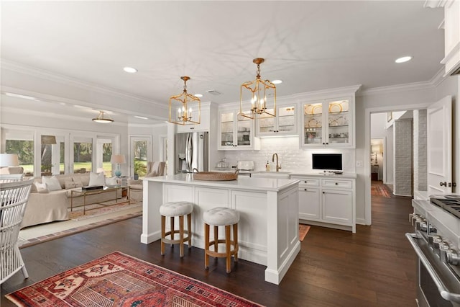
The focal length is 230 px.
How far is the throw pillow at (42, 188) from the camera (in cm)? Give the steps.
Edges: (34, 182), (48, 191)
True span: about 34.4 cm
Apparent span = sqrt((48 - 34)^2 + (191 - 182)^2) = 17 px
Distance from the camera = focal length * true span / apparent span = 230 * 34.4 / 17 = 465.4 cm
